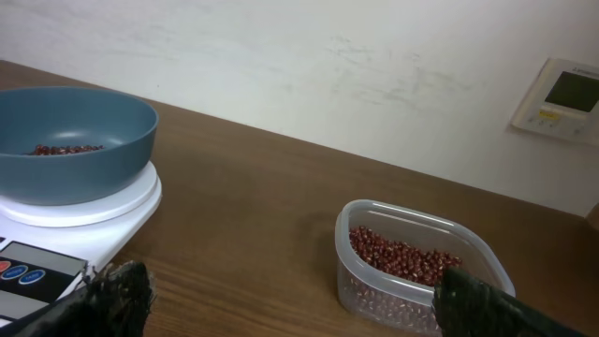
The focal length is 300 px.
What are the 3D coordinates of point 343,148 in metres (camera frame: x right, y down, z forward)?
(0.098, -0.041, 0.632)

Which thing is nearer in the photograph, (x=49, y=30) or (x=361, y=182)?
(x=361, y=182)

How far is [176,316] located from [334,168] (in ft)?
1.214

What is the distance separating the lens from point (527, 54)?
0.508 meters

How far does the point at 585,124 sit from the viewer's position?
53.9 cm

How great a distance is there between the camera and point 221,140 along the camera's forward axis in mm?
550

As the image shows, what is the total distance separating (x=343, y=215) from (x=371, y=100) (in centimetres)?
33.9

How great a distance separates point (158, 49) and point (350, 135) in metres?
0.416

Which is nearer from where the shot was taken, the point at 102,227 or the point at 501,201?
the point at 102,227

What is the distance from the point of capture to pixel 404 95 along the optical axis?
567mm

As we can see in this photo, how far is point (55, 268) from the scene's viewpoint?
24.4 centimetres

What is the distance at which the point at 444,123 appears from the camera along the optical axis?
579 millimetres

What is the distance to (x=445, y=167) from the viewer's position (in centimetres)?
61.9

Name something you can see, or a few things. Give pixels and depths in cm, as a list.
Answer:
- scale (94, 211): 28.4 cm

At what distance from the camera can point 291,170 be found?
0.515 metres

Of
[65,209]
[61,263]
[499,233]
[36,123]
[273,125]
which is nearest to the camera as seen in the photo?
[61,263]

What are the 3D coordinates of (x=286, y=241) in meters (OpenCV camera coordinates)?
(-0.012, 0.088, 0.362)

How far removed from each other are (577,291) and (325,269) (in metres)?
0.356
